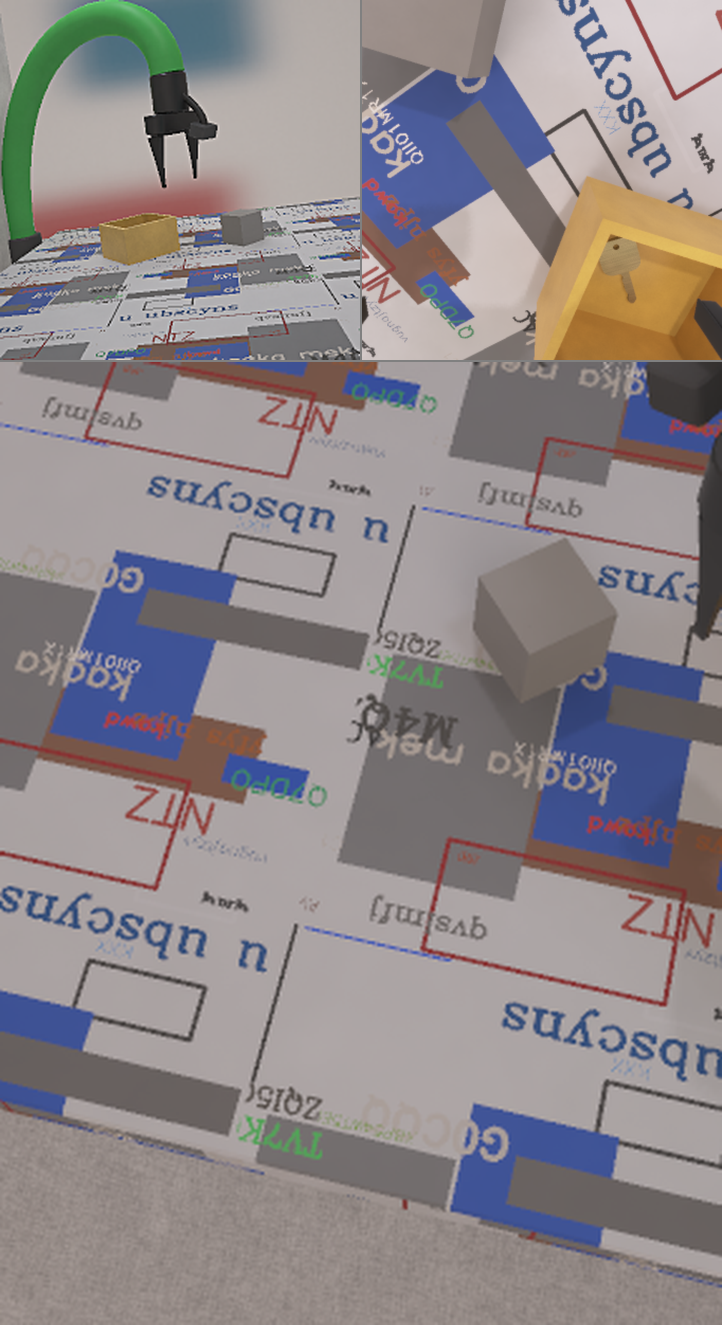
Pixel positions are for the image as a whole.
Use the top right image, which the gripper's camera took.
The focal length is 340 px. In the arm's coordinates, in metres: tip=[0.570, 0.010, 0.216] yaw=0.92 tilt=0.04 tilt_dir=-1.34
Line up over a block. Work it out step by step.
Block: pixel (422, 1)
Where the gripper would land: (540, 178)
Gap right in the picture: about -0.045 m
Gap up in the picture: about 0.084 m
Picture right, in the arm's axes = (cos(yaw), sin(yaw)) = (cos(0.92), sin(0.92)) = (0.606, 0.796)
Picture up, in the arm's axes = (-sin(yaw), cos(yaw)) = (-0.796, 0.606)
Move = gap right * picture right + gap up * picture up = -0.045 * (0.606, 0.796) + 0.084 * (-0.796, 0.606) = (-0.094, 0.015) m
New position = tip + move = (0.570, 0.010) + (-0.094, 0.015) = (0.476, 0.025) m
Distance to move = sqrt((-0.094)^2 + 0.015^2) = 0.095 m
Lined up to begin with (within 0.02 m)? 0.095 >= 0.02, so no
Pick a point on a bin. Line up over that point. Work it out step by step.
Bin: pixel (659, 321)
Where the gripper would land: (540, 178)
Gap right in the picture: about 0.086 m
Gap up in the picture: about -0.102 m
Picture right, in the arm's axes = (cos(yaw), sin(yaw)) = (cos(0.92), sin(0.92)) = (0.606, 0.796)
Picture up, in the arm's axes = (-sin(yaw), cos(yaw)) = (-0.796, 0.606)
Move = gap right * picture right + gap up * picture up = 0.086 * (0.606, 0.796) + (-0.102) * (-0.796, 0.606) = (0.133, 0.007) m
New position = tip + move = (0.570, 0.010) + (0.133, 0.007) = (0.703, 0.017) m
Distance to move = sqrt(0.133^2 + 0.007^2) = 0.133 m
Lined up to begin with (within 0.02 m)? 0.133 >= 0.02, so no
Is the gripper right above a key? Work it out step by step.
Key: pixel (620, 261)
Where the gripper would land: (540, 178)
Gap right in the picture: about 0.052 m
Gap up in the picture: about -0.052 m
Picture right, in the arm's axes = (cos(yaw), sin(yaw)) = (cos(0.92), sin(0.92)) = (0.606, 0.796)
Picture up, in the arm's axes = (-sin(yaw), cos(yaw)) = (-0.796, 0.606)
Move = gap right * picture right + gap up * picture up = 0.052 * (0.606, 0.796) + (-0.052) * (-0.796, 0.606) = (0.073, 0.010) m
New position = tip + move = (0.570, 0.010) + (0.073, 0.010) = (0.643, 0.020) m
Distance to move = sqrt(0.073^2 + 0.010^2) = 0.074 m
Lined up (within 0.02 m)? 0.074 >= 0.02, so no
